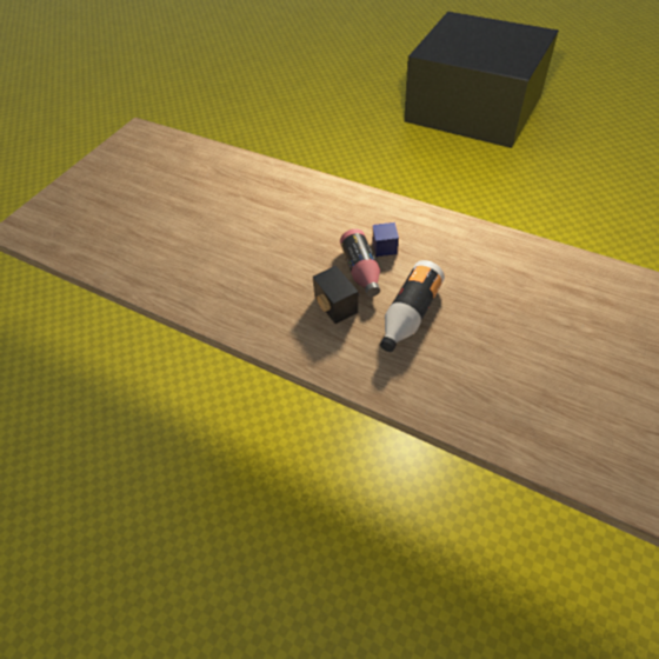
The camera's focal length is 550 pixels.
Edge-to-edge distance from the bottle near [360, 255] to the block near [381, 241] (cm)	1.3
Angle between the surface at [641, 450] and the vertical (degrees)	90
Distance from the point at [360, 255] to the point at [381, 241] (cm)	7.3
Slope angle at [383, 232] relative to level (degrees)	0
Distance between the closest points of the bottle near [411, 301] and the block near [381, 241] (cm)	8.0
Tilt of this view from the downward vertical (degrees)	37
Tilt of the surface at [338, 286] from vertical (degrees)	90
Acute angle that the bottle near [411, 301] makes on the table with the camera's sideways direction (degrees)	62
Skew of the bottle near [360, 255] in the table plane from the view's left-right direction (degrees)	76
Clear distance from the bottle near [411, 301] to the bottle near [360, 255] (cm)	3.8
